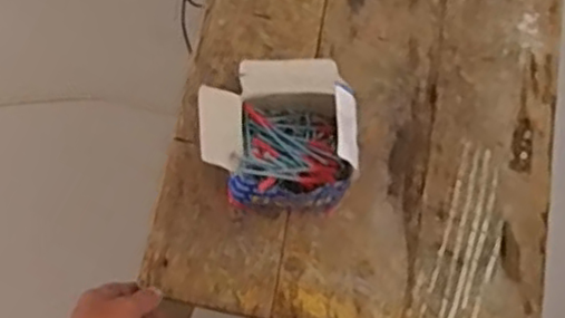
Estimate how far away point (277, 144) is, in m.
0.713
